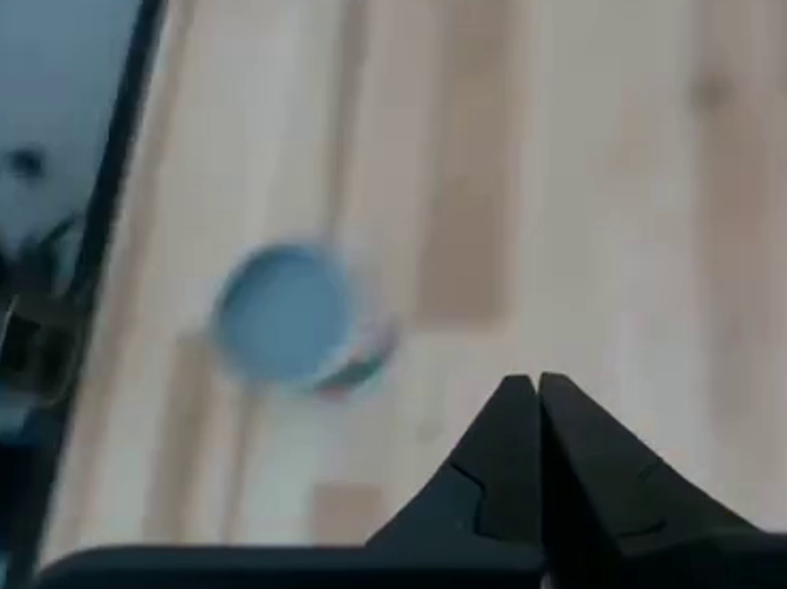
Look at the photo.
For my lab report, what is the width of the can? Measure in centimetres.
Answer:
6 centimetres
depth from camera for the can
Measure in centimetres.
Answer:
29 centimetres
